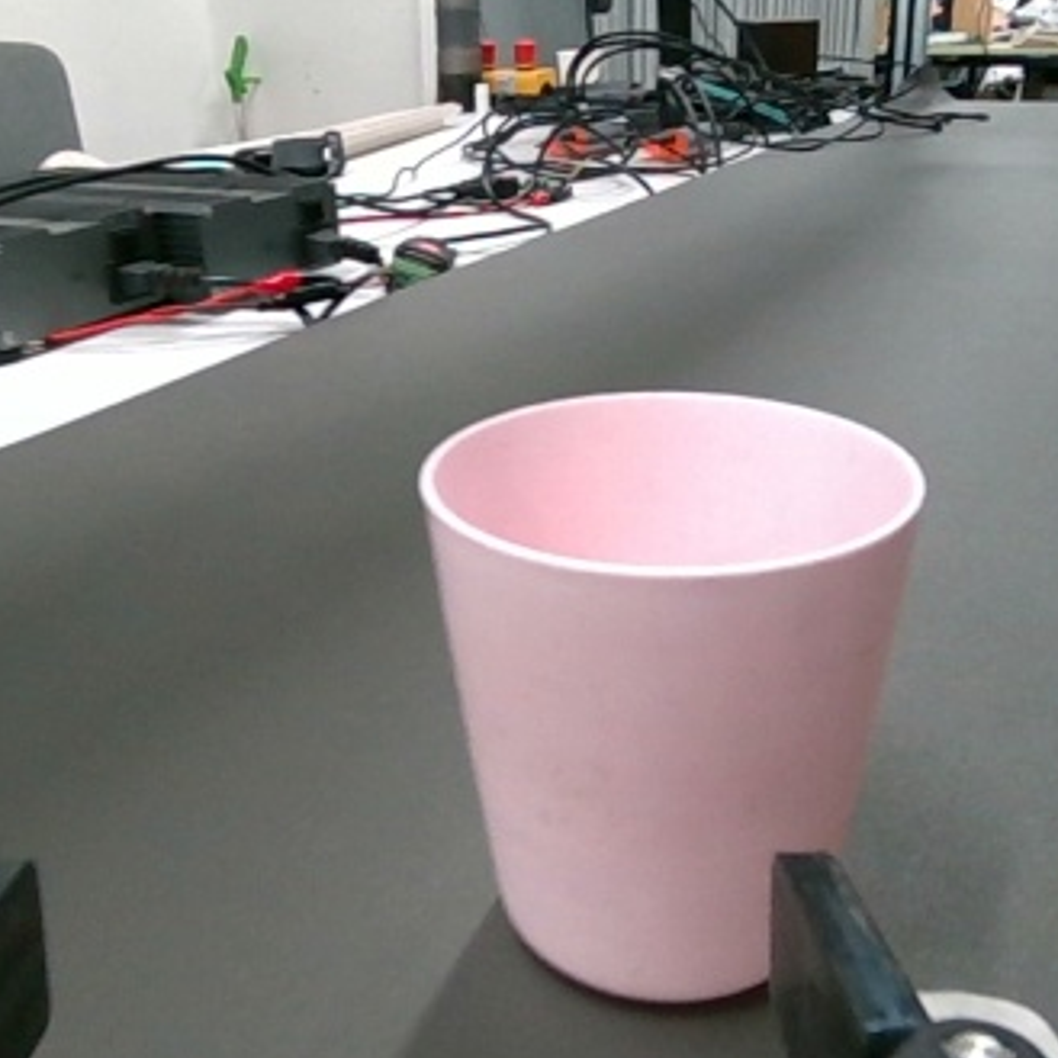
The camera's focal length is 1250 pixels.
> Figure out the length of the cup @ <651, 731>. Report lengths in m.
0.099m.
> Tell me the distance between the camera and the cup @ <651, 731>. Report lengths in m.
0.167m.
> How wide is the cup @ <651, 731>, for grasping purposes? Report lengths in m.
0.062m.
